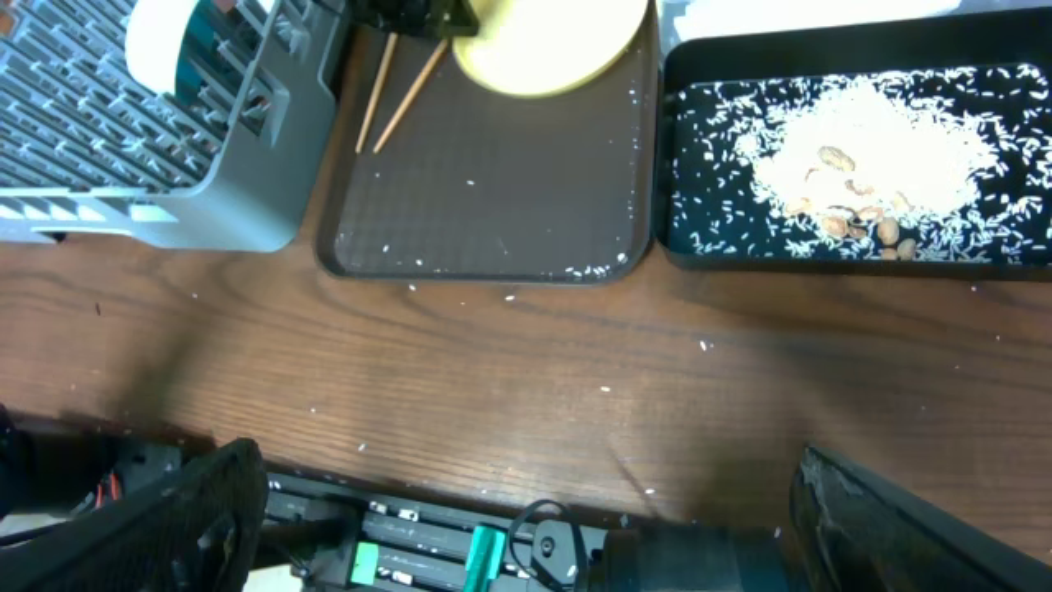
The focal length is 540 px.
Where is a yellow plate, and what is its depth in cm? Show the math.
Position in the image: (551, 46)
Opposite edges: (452, 49), (625, 49)
Size in the image = 625 - 452 = 173 px
True size ≈ 16.9 cm
Distance from the camera = focal length · true size / size in the image = 540 · 16.9 / 173 = 52.8 cm
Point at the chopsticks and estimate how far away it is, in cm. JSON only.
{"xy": [378, 89], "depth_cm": 53.9}
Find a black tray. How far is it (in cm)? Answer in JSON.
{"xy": [678, 247], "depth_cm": 39.6}
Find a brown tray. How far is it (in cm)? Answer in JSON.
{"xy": [493, 198], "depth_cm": 45.7}
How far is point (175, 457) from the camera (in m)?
0.432
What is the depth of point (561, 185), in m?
0.443
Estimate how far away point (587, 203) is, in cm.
43.1
